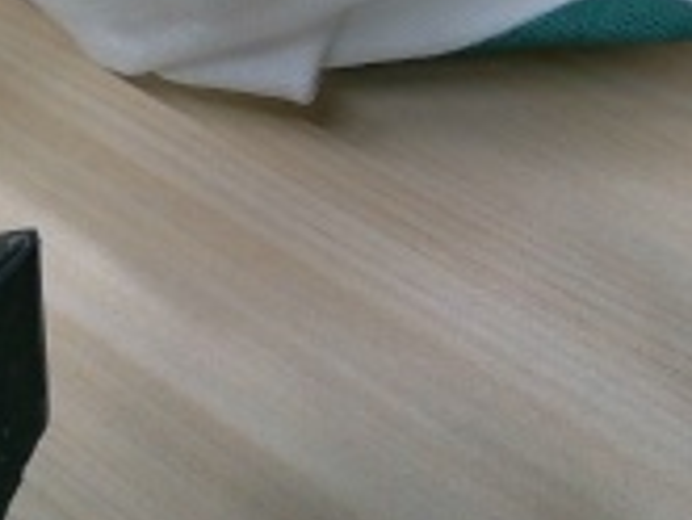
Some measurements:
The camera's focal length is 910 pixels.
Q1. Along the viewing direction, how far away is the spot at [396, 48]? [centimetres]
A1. 13 centimetres.

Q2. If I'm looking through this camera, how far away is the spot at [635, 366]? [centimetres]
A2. 13 centimetres.

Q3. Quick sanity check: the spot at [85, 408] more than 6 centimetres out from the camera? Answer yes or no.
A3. Yes.

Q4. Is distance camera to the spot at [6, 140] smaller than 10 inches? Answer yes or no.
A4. Yes.

